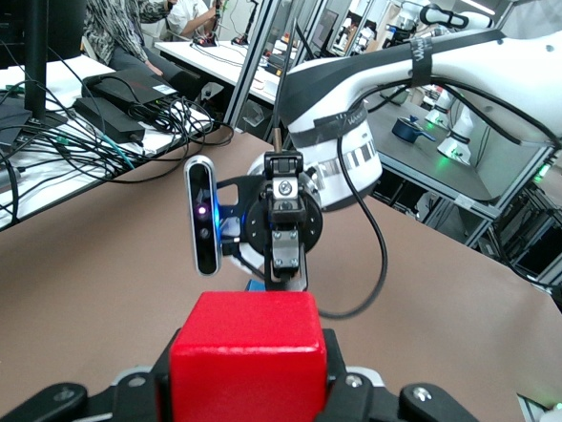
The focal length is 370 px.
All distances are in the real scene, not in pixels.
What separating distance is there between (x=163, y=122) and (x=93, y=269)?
0.632 metres

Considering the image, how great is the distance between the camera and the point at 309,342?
0.378 ft

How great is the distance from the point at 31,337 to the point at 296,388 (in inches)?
18.68

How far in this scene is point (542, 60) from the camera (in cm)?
40.4

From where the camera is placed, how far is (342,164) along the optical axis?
1.541ft

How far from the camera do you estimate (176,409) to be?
114 mm

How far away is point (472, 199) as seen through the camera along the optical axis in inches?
69.91

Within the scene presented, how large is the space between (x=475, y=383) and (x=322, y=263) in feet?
1.223

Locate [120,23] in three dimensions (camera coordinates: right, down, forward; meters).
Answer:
(-0.947, -1.107, 2.149)

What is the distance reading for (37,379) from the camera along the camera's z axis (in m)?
0.418

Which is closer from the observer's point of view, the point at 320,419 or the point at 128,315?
the point at 320,419

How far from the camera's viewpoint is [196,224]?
36.6 centimetres

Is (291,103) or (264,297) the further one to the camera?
(291,103)

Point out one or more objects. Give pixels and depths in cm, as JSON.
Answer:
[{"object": "red block", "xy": [248, 367], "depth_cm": 11.1}]

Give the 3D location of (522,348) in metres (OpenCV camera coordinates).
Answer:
(0.567, 0.324, 0.868)

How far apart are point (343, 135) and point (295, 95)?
0.078 m

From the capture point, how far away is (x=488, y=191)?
1983 mm

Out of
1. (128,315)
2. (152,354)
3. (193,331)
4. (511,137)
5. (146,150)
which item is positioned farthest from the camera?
(146,150)
